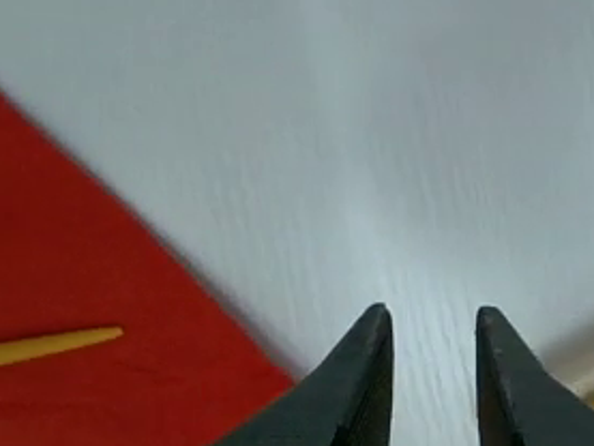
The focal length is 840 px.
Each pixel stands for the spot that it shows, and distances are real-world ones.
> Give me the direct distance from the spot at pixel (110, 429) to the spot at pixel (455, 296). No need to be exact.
about 0.14 m
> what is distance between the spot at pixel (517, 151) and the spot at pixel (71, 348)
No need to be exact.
about 0.18 m
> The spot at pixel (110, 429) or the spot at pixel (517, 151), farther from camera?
the spot at pixel (110, 429)
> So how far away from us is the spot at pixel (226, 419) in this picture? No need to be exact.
about 0.32 m
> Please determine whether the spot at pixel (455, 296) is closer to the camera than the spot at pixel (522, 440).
no
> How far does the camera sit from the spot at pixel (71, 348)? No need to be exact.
about 0.33 m
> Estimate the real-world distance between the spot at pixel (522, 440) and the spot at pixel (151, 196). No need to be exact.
about 0.24 m
